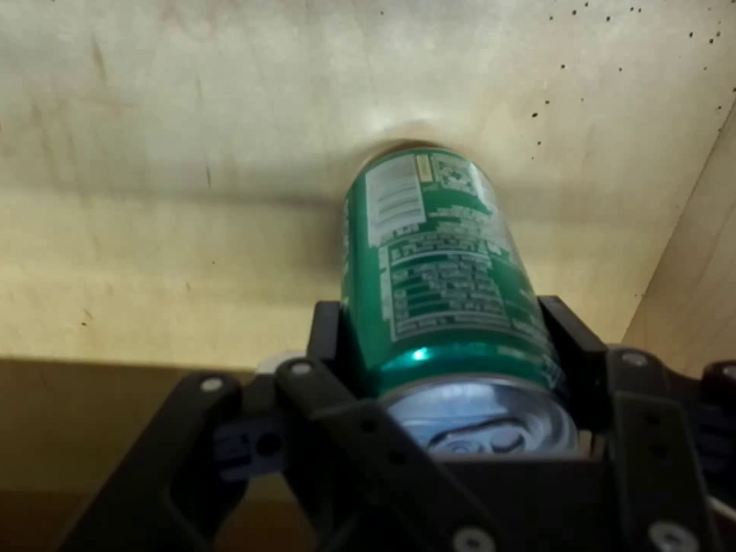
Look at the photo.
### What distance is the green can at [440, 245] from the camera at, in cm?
14.6 centimetres

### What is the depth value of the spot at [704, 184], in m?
0.200 metres

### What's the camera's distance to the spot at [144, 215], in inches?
8.1 inches

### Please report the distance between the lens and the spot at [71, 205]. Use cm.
20.3 centimetres

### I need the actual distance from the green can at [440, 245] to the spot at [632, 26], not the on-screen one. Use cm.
9.5 centimetres

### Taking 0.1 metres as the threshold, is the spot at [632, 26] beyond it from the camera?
yes

